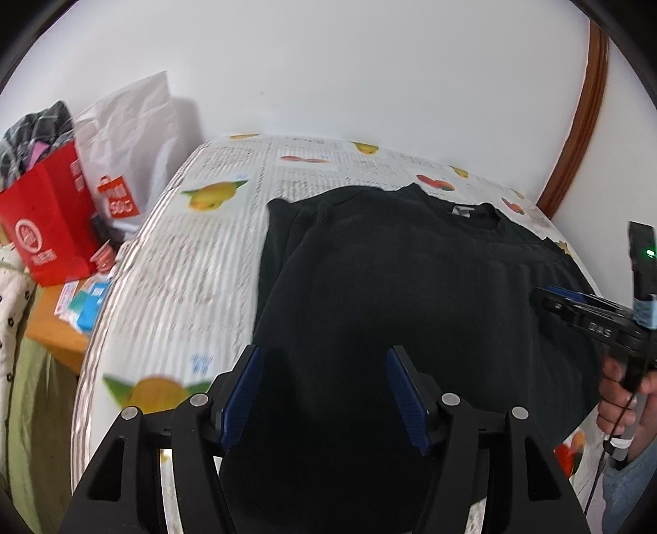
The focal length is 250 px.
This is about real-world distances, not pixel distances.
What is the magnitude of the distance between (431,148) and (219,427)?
614 millimetres

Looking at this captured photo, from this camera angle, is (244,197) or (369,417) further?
(244,197)

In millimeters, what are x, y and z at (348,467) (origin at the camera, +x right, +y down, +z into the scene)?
(12, 101, 111)

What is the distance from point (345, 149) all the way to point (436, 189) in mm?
186

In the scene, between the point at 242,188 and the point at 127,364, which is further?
the point at 242,188

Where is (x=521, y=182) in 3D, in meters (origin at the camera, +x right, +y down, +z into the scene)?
(0.586, -0.302, 0.541)

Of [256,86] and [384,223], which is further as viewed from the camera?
[256,86]

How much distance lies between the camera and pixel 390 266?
0.207 m

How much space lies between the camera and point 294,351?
0.493 feet

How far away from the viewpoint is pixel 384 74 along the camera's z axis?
1.165 feet

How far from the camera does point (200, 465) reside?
4.5 centimetres

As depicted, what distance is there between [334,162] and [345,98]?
0.165 meters

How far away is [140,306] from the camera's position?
16.7 centimetres

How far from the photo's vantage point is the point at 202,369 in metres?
0.149

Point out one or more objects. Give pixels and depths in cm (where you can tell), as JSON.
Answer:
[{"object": "red paper bag", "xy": [49, 230]}, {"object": "black sweatshirt", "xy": [390, 279], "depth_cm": 19.6}, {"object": "white plastic bag", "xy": [132, 156], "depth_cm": 29.5}]

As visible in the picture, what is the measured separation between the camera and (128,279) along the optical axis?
0.181 metres

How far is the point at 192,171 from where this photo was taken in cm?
30.8

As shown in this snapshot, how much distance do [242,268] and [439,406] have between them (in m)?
0.188
